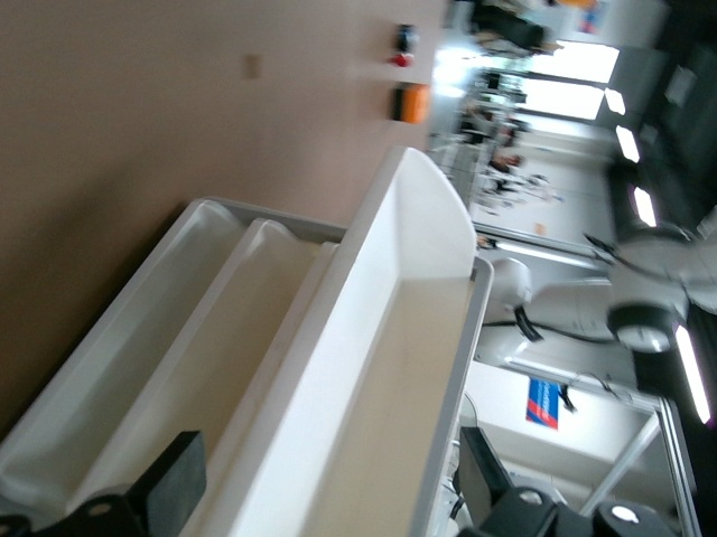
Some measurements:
Input: Which is nearest the camera out of the spot at x=669, y=431 and the spot at x=278, y=192? Reply in plain English.
Output: From the camera's viewpoint, the closer of the spot at x=669, y=431 and the spot at x=278, y=192 is the spot at x=278, y=192.
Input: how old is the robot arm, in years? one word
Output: unknown
Input: From this vantage point, how far off is the drawer at pixel x=388, y=336 in centimetres? Reply in plain English.
Output: Along the camera's viewing axis, the drawer at pixel x=388, y=336 is 34.2 cm out.
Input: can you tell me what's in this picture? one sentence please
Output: it's a sideways view from a robot's gripper of long white trays on a brown surface, with a white robot arm and a busy room with bright windows in the background.
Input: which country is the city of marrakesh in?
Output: morocco
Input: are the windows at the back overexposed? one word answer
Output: yes
